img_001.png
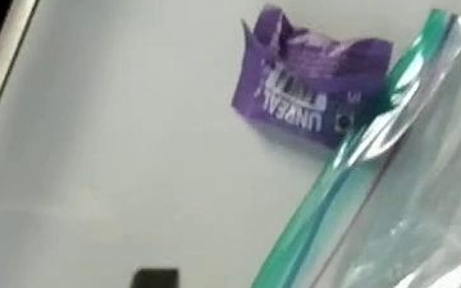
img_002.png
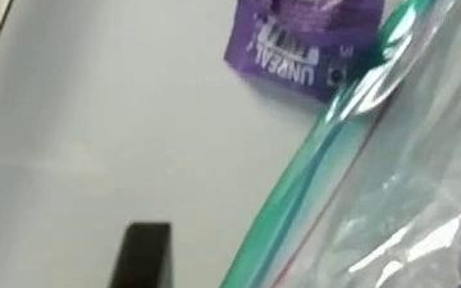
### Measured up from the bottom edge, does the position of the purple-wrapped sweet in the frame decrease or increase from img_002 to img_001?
decrease

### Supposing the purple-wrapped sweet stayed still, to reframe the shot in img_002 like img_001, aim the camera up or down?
up

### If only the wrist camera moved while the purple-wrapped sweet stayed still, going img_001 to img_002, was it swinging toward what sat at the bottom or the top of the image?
the bottom

